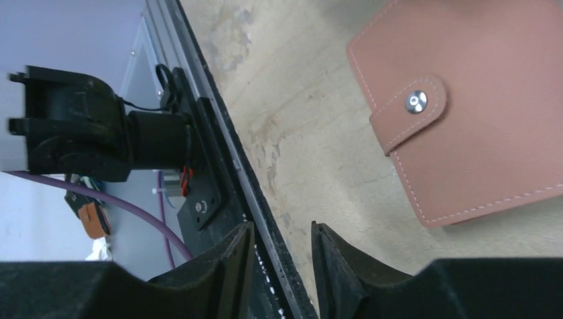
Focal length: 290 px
1. Which is further into the scene, pixel x=292, y=284 or pixel x=200, y=36?
pixel x=200, y=36
2. Which is further into the scene, pixel x=249, y=175 or pixel x=299, y=179?
pixel x=249, y=175
3. Which is further into the scene, pixel x=80, y=201 or pixel x=267, y=240?
pixel x=80, y=201
4. i need the depth for pixel x=308, y=303
Answer in inches. Digits only.
8.3
5. If you measured straight from pixel x=292, y=284 to pixel x=249, y=175 with a ruler, what would you get in inches? Digits only.
4.0
6. Find the distance between pixel x=308, y=303 and pixel x=80, y=201. Answer in inches. Digits only.
27.5
